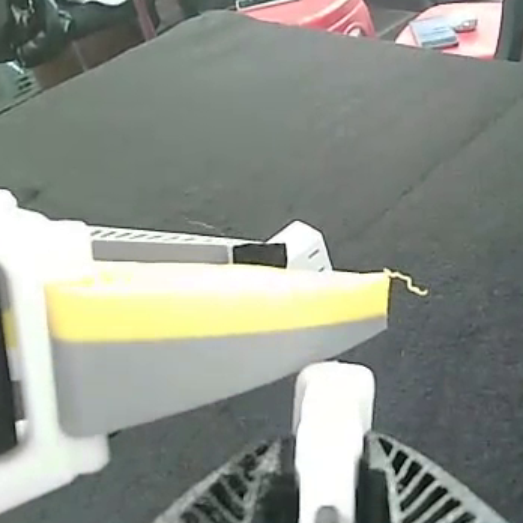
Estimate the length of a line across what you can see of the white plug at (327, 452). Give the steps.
True size ≈ 1.2 cm
Endpoints: (295, 450), (361, 455)
Size in the image = sqrt((361 - 295)^2 + (455 - 450)^2) = 66 px
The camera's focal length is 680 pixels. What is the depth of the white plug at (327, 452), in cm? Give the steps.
Distance = focal length * true size / size in the image = 680 * 1.2 / 66 = 12.4 cm
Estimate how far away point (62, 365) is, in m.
0.100
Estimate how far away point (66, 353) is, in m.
0.100
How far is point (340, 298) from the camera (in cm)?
12.0
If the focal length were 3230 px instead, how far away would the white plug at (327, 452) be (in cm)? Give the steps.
Distance = focal length * true size / size in the image = 3230 * 1.2 / 66 = 58.7 cm
